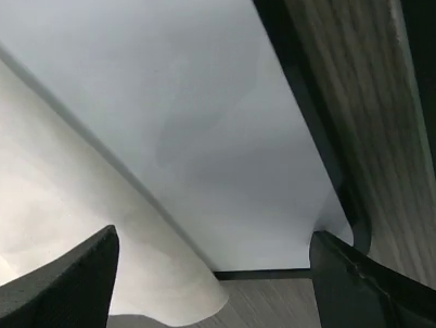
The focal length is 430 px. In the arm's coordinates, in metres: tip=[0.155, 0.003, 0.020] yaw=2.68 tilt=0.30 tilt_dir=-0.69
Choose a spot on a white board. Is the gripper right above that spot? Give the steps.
White board: pixel (207, 83)
Going straight down, the gripper lands at: (226, 216)
Offset right in the image ~ -0.005 m
Offset up in the image ~ 0.055 m
Image right, in the arm's axes = (cos(yaw), sin(yaw)) = (cos(2.68), sin(2.68)) = (-0.895, 0.445)
Image up, in the arm's axes = (-sin(yaw), cos(yaw)) = (-0.445, -0.895)
Move = offset right * image right + offset up * image up = -0.005 * (-0.895, 0.445) + 0.055 * (-0.445, -0.895) = (-0.020, -0.051) m
Goal = tip + move = (0.155, 0.003) + (-0.020, -0.051) = (0.135, -0.048) m
Distance to move = sqrt((-0.020)**2 + (-0.051)**2) = 0.055 m
Lined up (within 0.02 m)? 0.055 >= 0.02, so no
